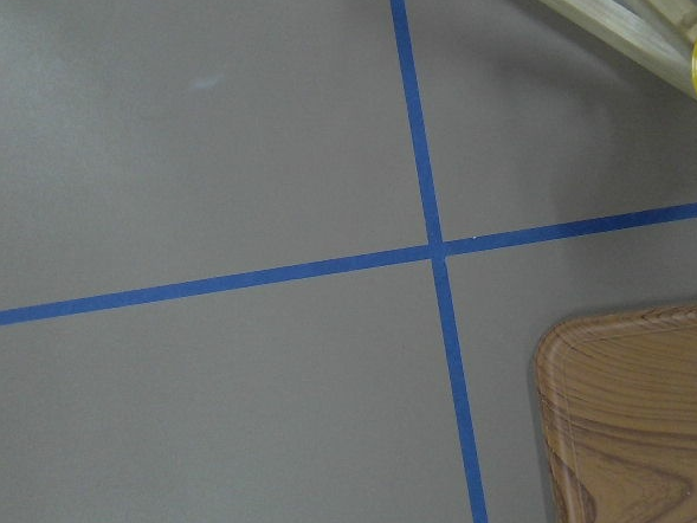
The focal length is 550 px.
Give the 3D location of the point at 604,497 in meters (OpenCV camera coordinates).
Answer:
(0.163, 0.151, 0.347)

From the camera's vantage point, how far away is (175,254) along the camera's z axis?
38.4 centimetres

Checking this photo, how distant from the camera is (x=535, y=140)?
378mm

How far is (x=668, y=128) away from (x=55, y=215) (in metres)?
0.431

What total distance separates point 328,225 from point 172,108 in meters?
0.138

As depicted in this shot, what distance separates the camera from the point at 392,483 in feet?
1.215

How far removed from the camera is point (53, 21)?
0.396 meters

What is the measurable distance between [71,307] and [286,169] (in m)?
0.178

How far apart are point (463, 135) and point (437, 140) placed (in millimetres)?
18

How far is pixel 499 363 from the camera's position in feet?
1.217

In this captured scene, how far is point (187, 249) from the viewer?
0.384 m

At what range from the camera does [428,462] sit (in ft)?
1.214

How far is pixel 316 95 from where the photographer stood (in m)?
0.386

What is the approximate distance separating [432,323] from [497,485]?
11.7 centimetres

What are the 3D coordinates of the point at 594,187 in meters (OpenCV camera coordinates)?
(0.169, -0.051, 0.375)

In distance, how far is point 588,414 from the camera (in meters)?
0.351

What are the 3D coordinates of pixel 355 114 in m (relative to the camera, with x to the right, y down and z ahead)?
(0.005, -0.103, 0.384)

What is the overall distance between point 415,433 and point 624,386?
0.139 m
